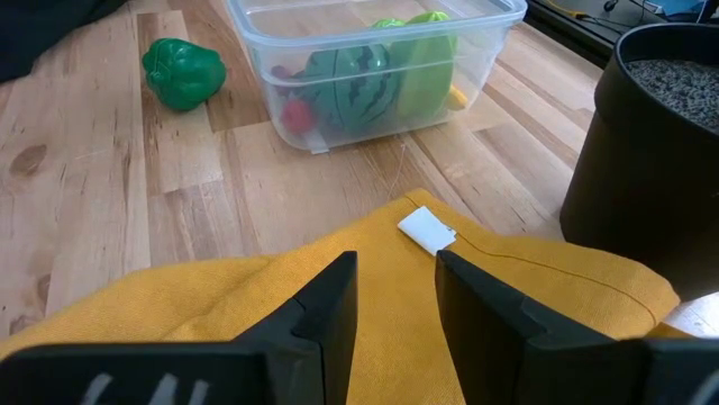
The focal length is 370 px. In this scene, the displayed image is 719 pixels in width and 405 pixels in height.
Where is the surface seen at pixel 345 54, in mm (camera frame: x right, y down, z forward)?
(-10, -80, 196)

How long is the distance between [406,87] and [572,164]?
0.437 ft

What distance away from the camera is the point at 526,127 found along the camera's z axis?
28.8cm

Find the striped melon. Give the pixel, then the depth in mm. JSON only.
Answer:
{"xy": [349, 99], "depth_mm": 223}

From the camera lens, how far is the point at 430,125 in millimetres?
273

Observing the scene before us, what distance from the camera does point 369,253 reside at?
0.181 meters

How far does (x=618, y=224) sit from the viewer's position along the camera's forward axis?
0.169 metres

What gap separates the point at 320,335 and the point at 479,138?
24.3 cm

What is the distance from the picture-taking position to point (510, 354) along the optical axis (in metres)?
0.063

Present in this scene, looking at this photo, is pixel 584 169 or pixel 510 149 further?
pixel 510 149

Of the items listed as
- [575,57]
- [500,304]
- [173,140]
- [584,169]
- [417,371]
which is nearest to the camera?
[500,304]

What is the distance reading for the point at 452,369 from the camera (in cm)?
15.2

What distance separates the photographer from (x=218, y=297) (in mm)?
158

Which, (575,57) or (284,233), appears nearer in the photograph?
(284,233)

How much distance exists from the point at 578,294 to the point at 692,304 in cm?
9.0

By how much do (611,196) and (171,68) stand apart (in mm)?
267

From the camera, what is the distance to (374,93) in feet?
0.739

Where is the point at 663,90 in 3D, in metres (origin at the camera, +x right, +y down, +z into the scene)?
(0.140, -0.053, 0.171)
